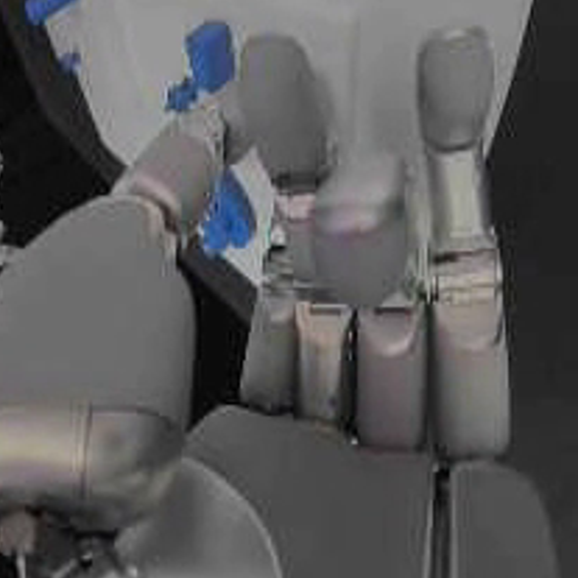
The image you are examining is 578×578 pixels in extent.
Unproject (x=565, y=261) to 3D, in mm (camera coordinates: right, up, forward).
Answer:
(102, 4, 121)

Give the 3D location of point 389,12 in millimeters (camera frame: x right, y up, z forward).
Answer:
(34, 67, 104)

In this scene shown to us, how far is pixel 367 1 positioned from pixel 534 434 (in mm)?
204

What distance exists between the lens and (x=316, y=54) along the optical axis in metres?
0.123

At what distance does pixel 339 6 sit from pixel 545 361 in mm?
153

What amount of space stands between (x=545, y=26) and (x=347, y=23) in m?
0.061

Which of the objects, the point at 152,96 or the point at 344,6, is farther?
the point at 152,96

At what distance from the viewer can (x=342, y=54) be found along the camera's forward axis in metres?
0.118

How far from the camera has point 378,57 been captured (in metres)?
0.117

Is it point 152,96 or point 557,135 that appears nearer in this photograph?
point 557,135

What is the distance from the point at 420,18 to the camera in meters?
0.099

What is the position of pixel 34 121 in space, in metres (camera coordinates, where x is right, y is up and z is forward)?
(-0.876, 0.439, 1.055)

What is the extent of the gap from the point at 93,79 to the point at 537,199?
327mm

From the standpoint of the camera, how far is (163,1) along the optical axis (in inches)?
6.36

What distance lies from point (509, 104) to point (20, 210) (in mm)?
1133

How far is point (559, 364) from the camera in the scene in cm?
15.2

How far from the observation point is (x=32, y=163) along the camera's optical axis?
971 millimetres

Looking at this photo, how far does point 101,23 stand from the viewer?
0.676 ft

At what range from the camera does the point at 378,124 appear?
5.32 inches

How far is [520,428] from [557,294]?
10.0 cm
